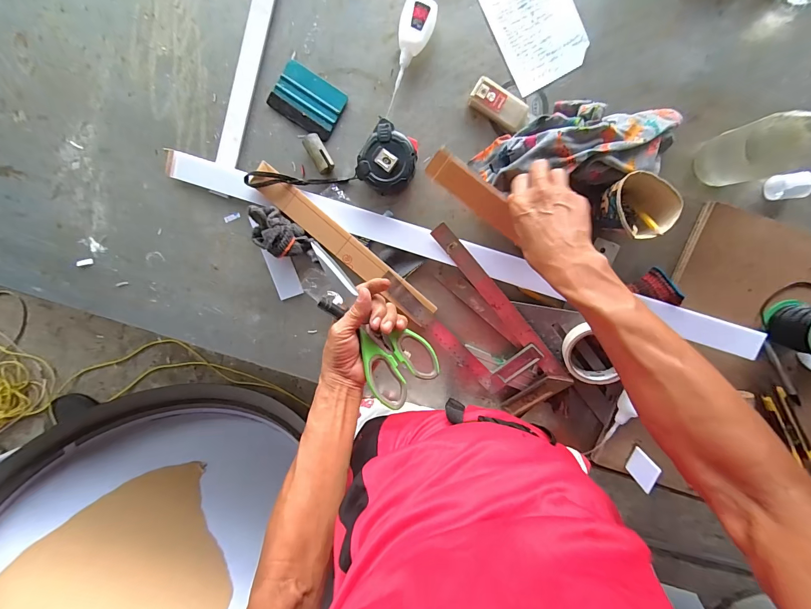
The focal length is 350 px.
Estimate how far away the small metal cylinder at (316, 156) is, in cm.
50.5
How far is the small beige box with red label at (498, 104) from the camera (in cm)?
49.0
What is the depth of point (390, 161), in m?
0.473
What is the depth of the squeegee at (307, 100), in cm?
50.4
